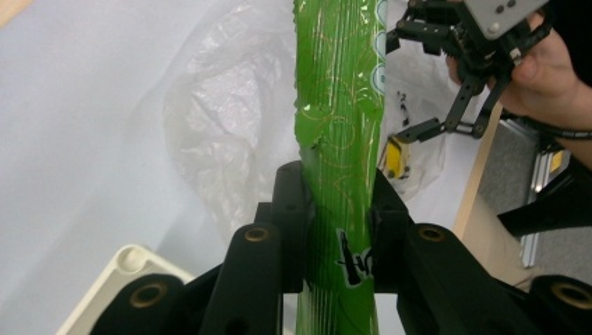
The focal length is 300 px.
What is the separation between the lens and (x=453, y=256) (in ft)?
0.209

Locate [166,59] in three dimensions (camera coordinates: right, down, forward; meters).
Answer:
(-0.131, -0.110, 0.305)

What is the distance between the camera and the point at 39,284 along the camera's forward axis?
0.787 ft

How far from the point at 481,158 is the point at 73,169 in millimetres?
455

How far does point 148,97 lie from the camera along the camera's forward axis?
0.963 ft

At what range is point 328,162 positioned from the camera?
86 mm

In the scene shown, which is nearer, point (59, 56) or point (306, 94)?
point (306, 94)

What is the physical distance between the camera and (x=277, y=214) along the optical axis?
0.079 meters

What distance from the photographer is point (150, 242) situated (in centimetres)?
26.7

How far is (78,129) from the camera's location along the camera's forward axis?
27.1 cm

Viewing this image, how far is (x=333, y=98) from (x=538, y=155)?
181.2 centimetres

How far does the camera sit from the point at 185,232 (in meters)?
0.277

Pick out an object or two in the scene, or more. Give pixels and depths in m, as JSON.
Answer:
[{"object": "packet", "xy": [339, 126], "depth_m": 0.085}]

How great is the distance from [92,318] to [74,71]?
219mm

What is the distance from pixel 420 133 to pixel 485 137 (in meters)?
0.175

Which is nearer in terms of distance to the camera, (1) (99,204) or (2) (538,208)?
(1) (99,204)

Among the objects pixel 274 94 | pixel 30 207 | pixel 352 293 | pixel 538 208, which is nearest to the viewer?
pixel 352 293

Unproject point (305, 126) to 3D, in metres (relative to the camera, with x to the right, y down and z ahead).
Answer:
(0.003, -0.012, 0.090)
